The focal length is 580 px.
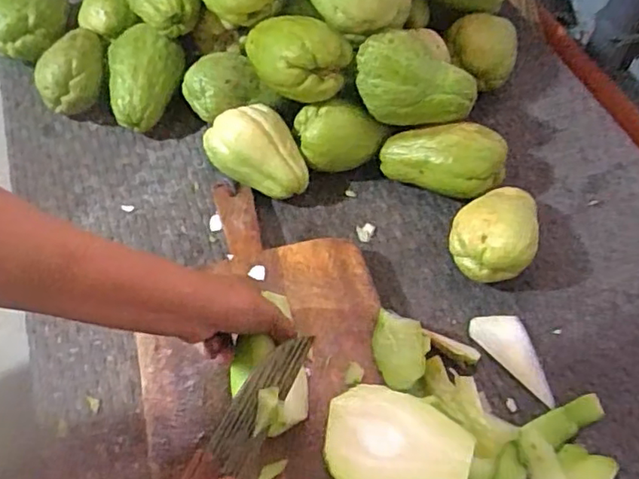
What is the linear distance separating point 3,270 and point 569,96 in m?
0.705

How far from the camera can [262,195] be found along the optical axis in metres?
0.665

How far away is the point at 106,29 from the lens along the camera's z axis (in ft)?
2.397

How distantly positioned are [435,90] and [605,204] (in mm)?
248

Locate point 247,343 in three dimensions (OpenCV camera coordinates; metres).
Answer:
(-0.056, 0.082, 0.458)

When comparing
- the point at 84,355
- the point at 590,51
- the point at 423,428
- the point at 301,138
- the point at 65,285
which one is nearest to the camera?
the point at 65,285

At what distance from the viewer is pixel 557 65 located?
79.8 centimetres

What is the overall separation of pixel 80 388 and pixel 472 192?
0.446 m

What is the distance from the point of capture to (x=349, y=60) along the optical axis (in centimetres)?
62.6

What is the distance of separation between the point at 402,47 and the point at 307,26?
0.334 feet

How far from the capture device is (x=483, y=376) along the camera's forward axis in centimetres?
56.4

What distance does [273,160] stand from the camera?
0.628 meters

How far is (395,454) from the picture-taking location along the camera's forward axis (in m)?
0.462

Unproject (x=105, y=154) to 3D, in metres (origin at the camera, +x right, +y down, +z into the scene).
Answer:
(-0.255, -0.101, 0.696)

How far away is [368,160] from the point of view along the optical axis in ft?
2.254

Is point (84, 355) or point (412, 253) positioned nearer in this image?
point (84, 355)

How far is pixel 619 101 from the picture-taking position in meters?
1.358

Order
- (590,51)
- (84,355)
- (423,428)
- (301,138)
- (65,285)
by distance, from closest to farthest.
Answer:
(65,285), (423,428), (84,355), (301,138), (590,51)

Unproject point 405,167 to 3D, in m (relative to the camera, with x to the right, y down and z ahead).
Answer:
(0.096, -0.081, 0.659)

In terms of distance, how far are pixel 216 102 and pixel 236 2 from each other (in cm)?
11.1

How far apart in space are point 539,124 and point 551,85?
74mm

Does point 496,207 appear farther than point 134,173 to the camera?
No

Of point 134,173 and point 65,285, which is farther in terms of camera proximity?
point 134,173
